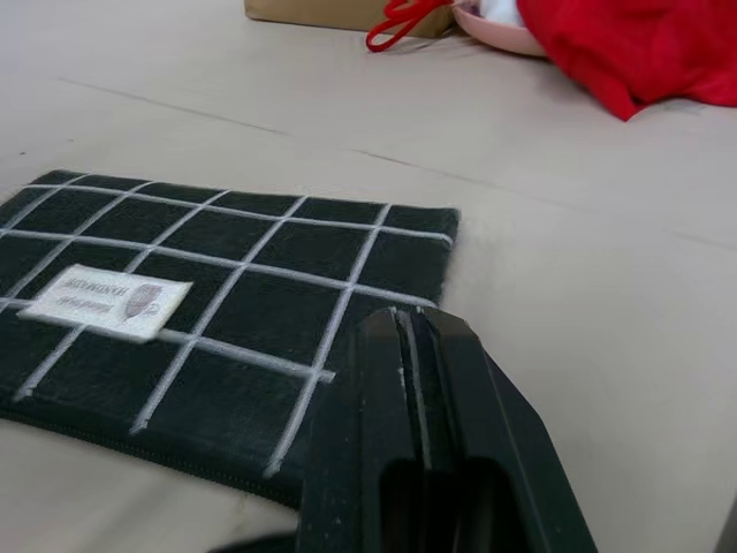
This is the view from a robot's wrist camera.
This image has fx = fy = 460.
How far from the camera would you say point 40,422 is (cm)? Maybe 13 centimetres.
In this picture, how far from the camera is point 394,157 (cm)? Estimated at 27 centimetres.
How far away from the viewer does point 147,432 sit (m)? It's about 0.12 metres away.
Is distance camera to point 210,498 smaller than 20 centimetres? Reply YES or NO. YES
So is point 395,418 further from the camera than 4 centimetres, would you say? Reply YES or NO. YES
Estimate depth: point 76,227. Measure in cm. 19 centimetres.
